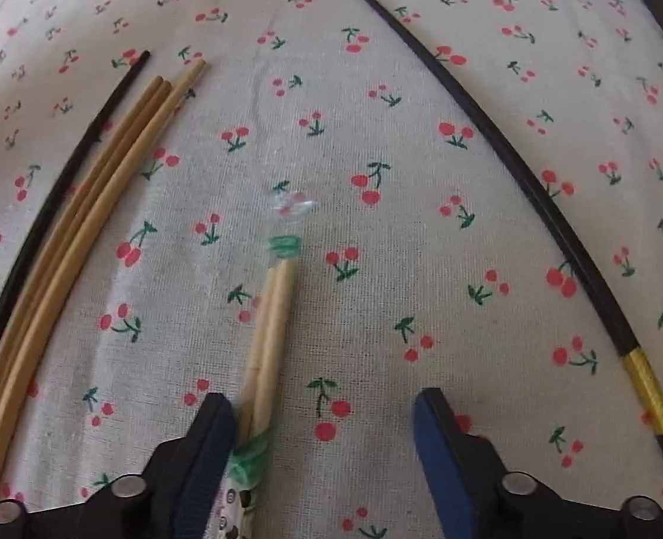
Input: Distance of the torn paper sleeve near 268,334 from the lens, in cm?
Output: Approximately 13.1 centimetres
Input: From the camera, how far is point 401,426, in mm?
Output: Approximately 120 millimetres
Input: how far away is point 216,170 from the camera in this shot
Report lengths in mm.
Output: Approximately 153 millimetres
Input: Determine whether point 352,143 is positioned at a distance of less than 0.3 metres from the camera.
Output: Yes
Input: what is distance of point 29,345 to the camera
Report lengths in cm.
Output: Approximately 12.5 centimetres
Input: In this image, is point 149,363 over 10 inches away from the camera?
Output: No
